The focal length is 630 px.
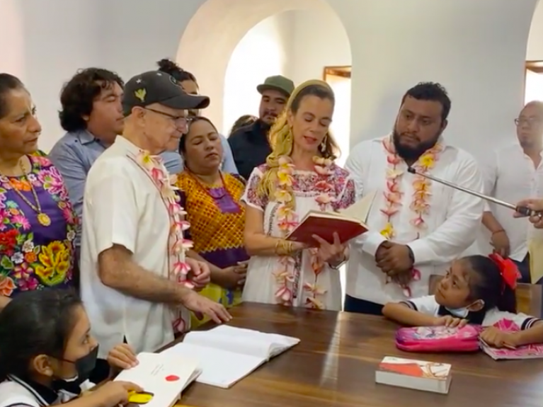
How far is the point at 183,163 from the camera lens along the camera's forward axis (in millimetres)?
2528

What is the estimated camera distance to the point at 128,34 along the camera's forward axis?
394 cm

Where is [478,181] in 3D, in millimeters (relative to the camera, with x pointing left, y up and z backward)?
(-836, 89, -2570)

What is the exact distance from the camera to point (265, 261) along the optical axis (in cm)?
224

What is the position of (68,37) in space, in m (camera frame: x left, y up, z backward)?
(1.13, 0.92, -3.52)

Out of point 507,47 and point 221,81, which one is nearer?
point 507,47

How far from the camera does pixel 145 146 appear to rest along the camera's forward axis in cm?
189

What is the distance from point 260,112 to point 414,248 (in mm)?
1458

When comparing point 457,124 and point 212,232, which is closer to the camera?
point 212,232

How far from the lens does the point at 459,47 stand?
3348 millimetres

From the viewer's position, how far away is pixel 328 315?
2035 millimetres

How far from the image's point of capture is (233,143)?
357 cm

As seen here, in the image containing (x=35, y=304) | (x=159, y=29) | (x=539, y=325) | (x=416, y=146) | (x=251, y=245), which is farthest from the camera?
(x=159, y=29)

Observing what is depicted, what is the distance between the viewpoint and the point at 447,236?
2476 mm

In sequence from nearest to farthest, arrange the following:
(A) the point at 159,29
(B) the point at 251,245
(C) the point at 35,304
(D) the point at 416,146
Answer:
1. (C) the point at 35,304
2. (B) the point at 251,245
3. (D) the point at 416,146
4. (A) the point at 159,29

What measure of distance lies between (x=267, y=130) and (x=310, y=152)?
127 centimetres

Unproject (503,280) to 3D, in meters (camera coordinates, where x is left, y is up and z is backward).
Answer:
(-0.69, -0.23, -1.89)

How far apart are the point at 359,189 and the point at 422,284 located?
1.50 feet

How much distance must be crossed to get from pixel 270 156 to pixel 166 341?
780mm

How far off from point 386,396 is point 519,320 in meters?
0.65

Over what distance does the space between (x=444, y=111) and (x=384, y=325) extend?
103 centimetres

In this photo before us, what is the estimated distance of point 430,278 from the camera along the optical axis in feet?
7.38

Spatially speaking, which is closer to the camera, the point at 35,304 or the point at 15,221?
the point at 35,304
